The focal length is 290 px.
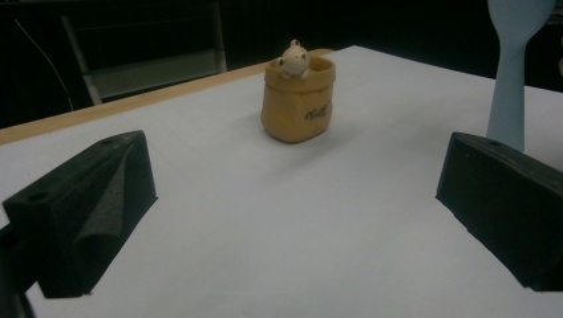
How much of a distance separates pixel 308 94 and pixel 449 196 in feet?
0.919

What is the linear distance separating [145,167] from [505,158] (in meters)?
0.096

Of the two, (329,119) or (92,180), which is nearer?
(92,180)

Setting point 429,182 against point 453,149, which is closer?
point 453,149

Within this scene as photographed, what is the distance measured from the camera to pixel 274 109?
14.26 inches

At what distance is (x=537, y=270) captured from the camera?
6.3 centimetres

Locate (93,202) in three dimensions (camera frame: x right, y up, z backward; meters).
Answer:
(-0.041, -0.009, -0.063)

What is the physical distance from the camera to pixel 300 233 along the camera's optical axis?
0.249 meters

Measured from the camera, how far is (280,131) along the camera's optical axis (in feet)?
1.198

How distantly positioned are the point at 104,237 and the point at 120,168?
17 millimetres

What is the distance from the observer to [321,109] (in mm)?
368

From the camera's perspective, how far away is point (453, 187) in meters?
0.084

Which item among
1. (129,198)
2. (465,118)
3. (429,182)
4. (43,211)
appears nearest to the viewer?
(43,211)

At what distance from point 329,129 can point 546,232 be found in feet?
1.087

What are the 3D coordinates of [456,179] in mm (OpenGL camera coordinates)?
(51, -6, -83)

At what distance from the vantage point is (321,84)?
353mm

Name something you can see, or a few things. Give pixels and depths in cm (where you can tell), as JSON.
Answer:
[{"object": "pot", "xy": [299, 107], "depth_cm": 35.5}, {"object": "brush handle", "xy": [509, 86]}]

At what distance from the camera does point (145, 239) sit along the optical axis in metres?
0.241
